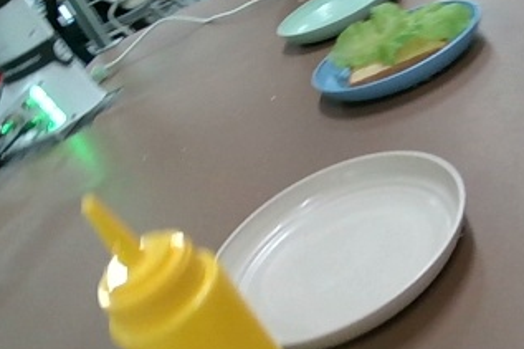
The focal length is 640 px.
Looking through the camera, how would the blue plate located at [329, 80] have to move, left/right, up/down and forward/back, to end up at the lettuce located at [392, 35]?
(a) right by 2.7 inches, up by 1.8 inches and back by 0.8 inches (b) left by 2.7 inches, up by 1.8 inches and back by 0.8 inches (c) right by 2.7 inches, down by 1.8 inches and back by 0.8 inches (d) left by 2.7 inches, down by 1.8 inches and back by 0.8 inches

a

Is the yellow bottle at a larger or smaller distance from the camera than the lettuce? Select farther or closer.
(a) farther (b) closer

b

Horizontally in the photo, is the path from the lettuce to the yellow bottle to the right or to the left?
(a) left (b) right

a

